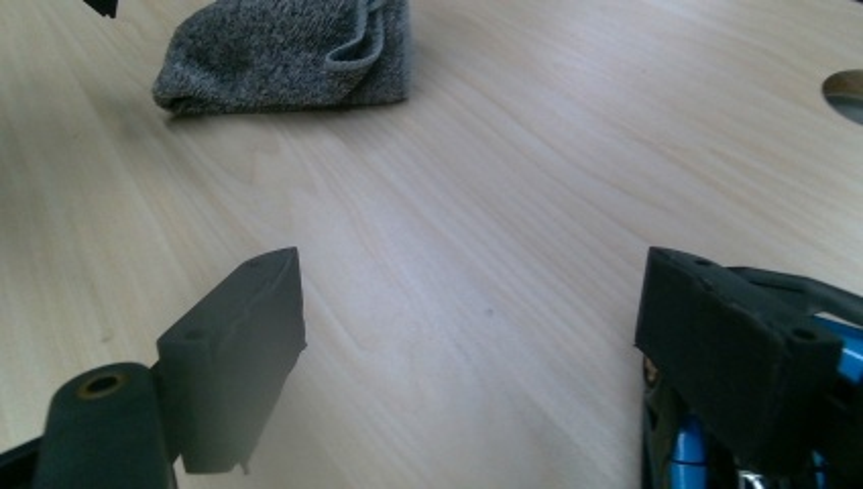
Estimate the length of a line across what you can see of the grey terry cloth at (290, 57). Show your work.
True size ≈ 13.6 cm
Edges: (165, 57), (408, 57)
Size in pixels = 408 - 165 = 243 px
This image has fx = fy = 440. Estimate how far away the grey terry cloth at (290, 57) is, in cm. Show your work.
Depth = focal length × true size / size in pixels = 440 × 13.6 / 243 = 24.6 cm
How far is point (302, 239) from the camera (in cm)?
20.8
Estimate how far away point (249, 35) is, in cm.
22.8
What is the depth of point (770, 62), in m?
0.252
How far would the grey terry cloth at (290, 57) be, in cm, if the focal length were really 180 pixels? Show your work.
Depth = focal length × true size / size in pixels = 180 × 13.6 / 243 = 10.1 cm
